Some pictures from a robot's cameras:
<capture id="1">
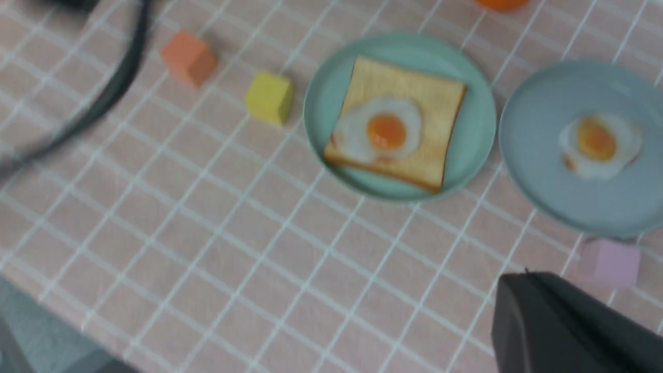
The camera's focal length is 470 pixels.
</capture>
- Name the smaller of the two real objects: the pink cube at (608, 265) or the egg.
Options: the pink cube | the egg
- the pink cube
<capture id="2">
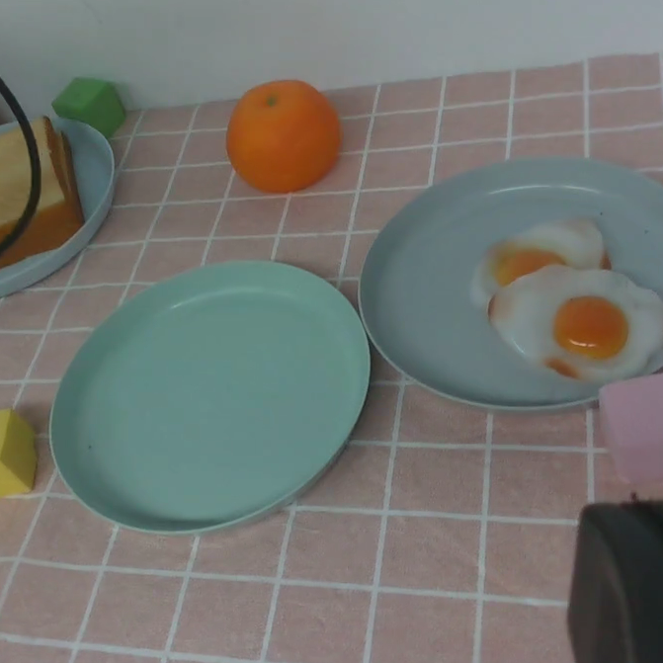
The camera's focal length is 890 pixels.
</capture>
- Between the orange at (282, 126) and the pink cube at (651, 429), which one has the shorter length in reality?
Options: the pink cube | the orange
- the pink cube
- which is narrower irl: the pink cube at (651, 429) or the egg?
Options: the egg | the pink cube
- the pink cube
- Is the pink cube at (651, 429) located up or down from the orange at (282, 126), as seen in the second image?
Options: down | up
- down
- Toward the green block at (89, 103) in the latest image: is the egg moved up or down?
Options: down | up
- up
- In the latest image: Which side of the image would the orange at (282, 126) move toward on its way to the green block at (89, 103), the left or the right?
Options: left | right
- left
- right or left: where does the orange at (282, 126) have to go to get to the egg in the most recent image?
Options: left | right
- right
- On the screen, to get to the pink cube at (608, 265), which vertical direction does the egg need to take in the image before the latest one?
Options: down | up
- down
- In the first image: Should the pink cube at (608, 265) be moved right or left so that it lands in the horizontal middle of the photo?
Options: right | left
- left
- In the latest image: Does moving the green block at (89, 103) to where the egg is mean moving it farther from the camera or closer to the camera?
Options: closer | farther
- closer
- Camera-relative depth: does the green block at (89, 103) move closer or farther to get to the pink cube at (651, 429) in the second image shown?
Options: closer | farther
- closer
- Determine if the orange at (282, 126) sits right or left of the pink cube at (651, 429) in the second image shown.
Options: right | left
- left
